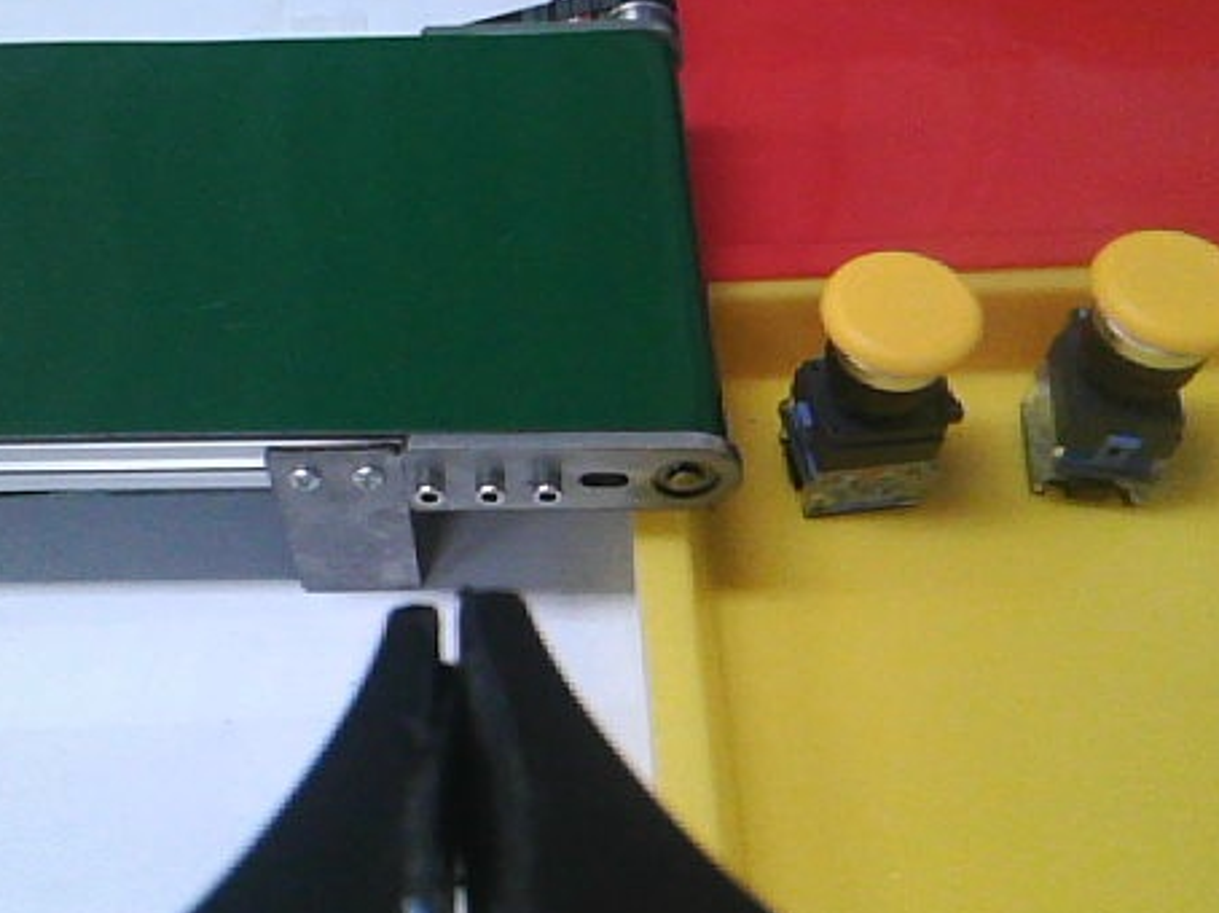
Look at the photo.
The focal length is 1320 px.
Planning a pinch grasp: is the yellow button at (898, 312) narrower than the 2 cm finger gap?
No
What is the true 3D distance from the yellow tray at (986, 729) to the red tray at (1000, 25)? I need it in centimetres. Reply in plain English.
The distance is about 28.5 cm.
